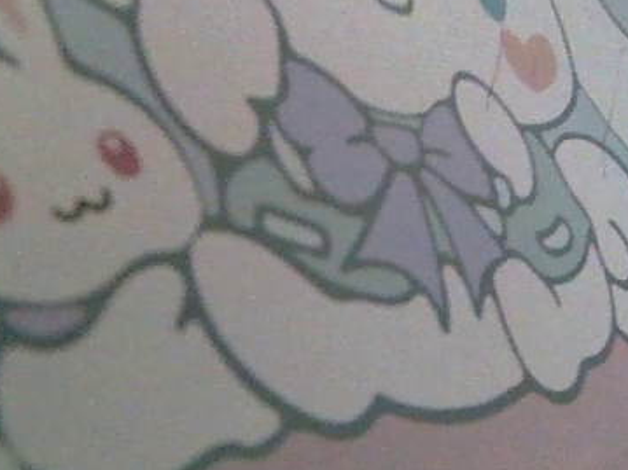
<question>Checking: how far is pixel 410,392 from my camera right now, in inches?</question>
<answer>About 2.4 in.</answer>
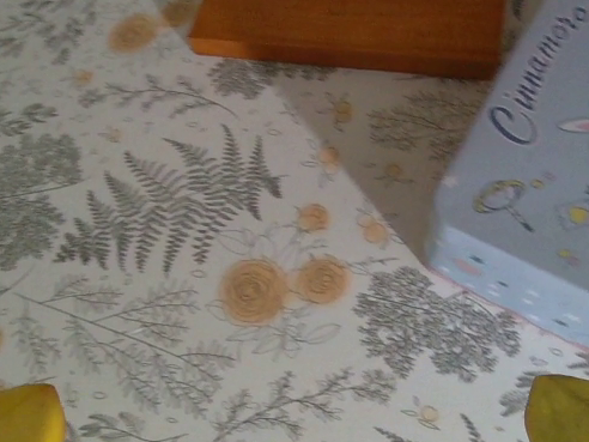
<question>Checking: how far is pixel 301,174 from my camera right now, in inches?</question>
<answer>About 11.8 in.</answer>
